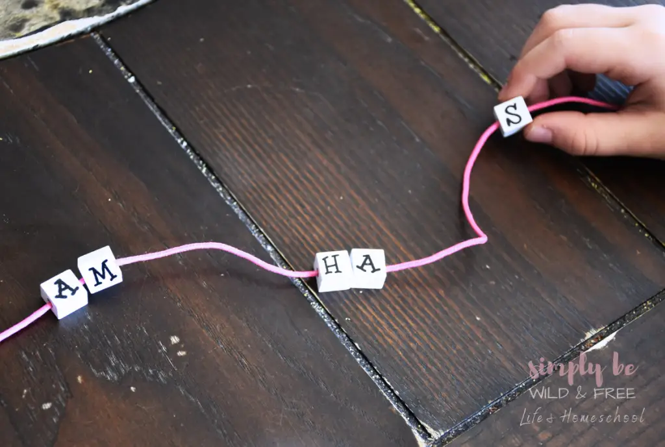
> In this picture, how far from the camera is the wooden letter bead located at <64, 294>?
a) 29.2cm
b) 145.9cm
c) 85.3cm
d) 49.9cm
a
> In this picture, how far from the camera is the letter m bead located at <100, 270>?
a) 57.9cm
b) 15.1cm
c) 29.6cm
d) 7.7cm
c
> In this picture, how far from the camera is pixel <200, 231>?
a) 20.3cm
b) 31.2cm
b
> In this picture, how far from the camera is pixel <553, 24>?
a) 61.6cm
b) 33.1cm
b
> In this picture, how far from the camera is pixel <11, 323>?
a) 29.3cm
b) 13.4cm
a
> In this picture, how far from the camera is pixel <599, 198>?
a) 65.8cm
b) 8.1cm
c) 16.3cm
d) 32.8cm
d
